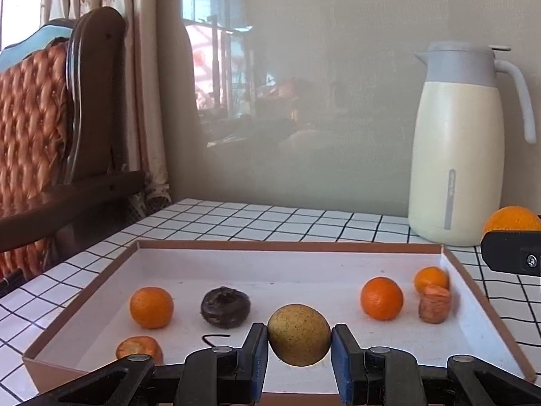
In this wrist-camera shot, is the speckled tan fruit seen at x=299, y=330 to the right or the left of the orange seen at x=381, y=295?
left

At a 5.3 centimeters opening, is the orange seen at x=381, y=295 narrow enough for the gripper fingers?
Yes

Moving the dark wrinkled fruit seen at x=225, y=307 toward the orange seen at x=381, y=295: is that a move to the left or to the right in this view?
right

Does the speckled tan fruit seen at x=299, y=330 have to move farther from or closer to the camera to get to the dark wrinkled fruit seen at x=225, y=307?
farther

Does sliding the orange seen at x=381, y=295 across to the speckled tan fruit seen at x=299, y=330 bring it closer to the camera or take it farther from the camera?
closer

